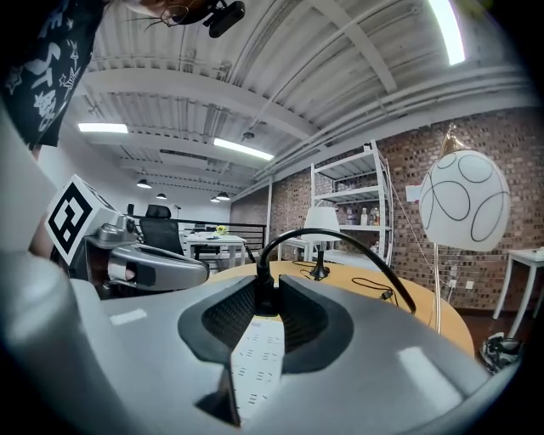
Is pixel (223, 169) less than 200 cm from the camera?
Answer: no
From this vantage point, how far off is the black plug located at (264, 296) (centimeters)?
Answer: 9.7 cm
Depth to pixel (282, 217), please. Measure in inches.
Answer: 119.6 in
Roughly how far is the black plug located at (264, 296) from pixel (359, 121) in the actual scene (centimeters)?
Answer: 209.6 cm
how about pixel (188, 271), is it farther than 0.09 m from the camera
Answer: yes
